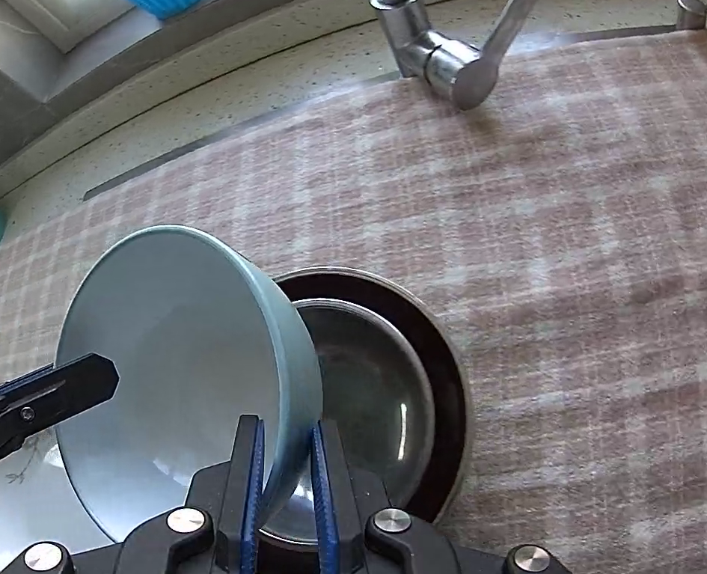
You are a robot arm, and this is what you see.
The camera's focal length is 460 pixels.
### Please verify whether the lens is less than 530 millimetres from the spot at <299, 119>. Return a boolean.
True

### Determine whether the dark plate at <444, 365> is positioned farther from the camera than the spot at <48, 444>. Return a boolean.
False

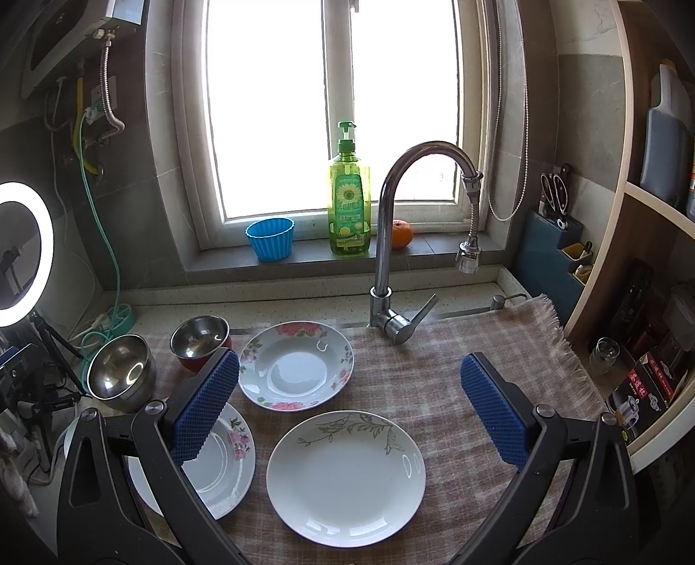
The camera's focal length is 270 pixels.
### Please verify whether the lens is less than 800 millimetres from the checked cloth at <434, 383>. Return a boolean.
True

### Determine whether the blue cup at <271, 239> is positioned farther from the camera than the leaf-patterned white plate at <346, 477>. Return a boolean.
True

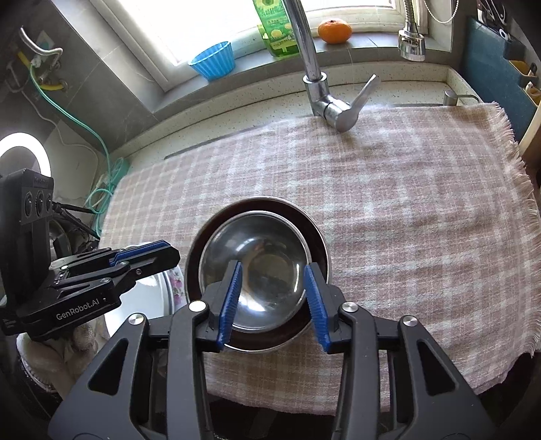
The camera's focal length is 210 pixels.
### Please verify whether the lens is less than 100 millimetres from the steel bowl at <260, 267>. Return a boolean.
False

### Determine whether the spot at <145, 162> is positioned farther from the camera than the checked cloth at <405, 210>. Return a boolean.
True

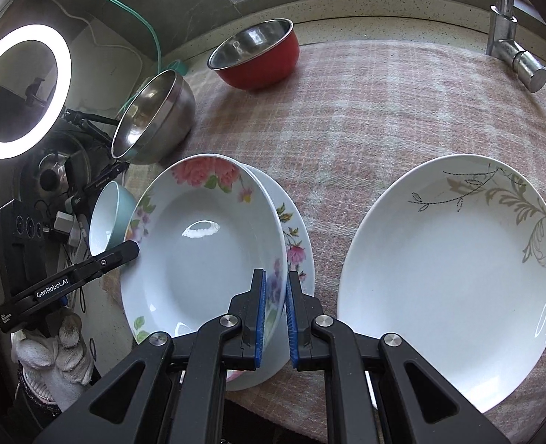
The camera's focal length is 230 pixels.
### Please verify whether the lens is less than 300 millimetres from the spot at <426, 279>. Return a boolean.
True

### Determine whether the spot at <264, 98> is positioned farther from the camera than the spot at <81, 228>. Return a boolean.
False

